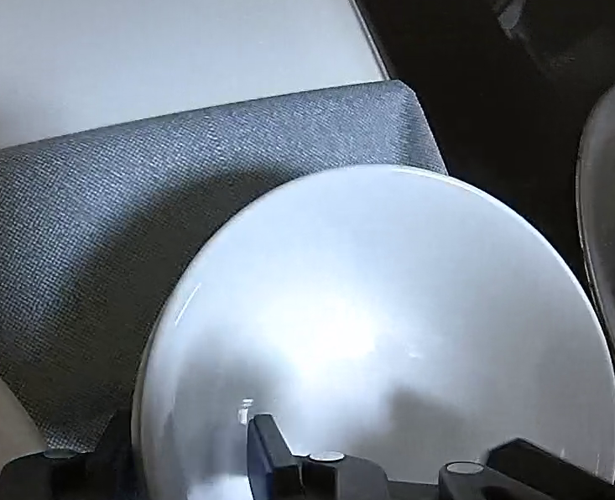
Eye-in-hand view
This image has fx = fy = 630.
Query: Measured from the camera, is point 230,111 farther than point 476,425? Return a boolean.
Result: true
Query: How far is it from point 179,430 over to point 523,392? Roughly is fine.
Result: 10 centimetres
Query: Point 607,415 further away than point 179,430? Return a boolean.
Result: true
Query: Tell me the distance from the viewpoint to point 523,392. Roughly is fine.
Result: 17 centimetres
Query: Depth reading at point 448,63? Roughly is fine.
Result: 25 centimetres
